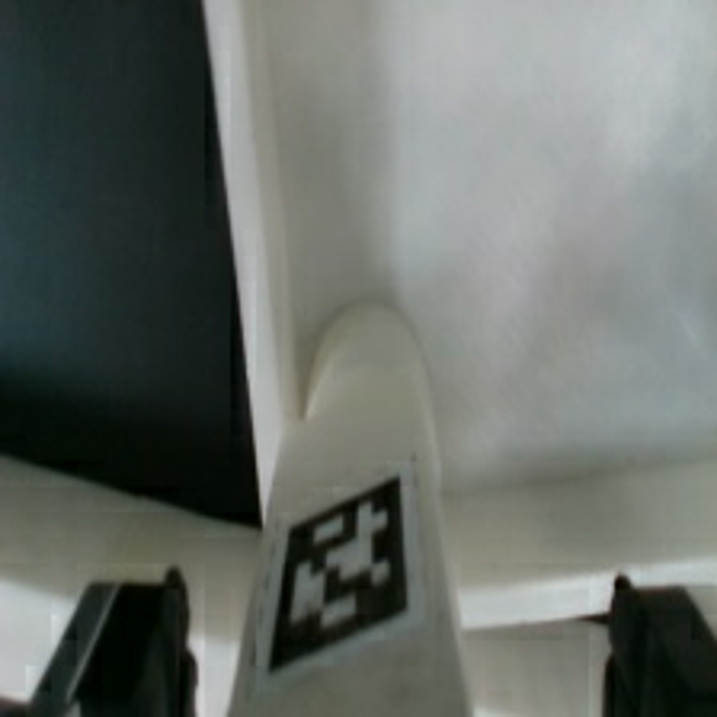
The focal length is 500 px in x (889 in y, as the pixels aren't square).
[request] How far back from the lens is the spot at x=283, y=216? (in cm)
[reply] Around 13.0 cm.
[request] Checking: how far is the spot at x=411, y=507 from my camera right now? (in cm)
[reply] Around 8.1 cm.
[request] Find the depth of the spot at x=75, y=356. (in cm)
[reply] Around 13.9 cm.
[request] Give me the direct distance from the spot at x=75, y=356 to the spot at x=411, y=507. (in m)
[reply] Around 0.105 m.
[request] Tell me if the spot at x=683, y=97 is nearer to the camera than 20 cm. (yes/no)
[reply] Yes.
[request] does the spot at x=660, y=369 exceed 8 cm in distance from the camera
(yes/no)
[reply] Yes.
